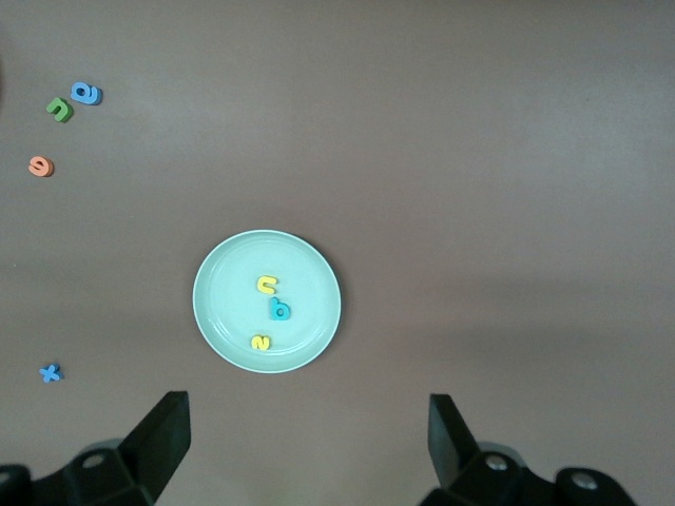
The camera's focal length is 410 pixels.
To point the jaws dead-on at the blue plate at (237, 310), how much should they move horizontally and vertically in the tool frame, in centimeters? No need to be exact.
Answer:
left: 13 cm, then down: 6 cm
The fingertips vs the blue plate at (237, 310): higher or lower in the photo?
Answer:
lower
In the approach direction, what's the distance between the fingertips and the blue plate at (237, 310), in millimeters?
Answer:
approx. 400 mm
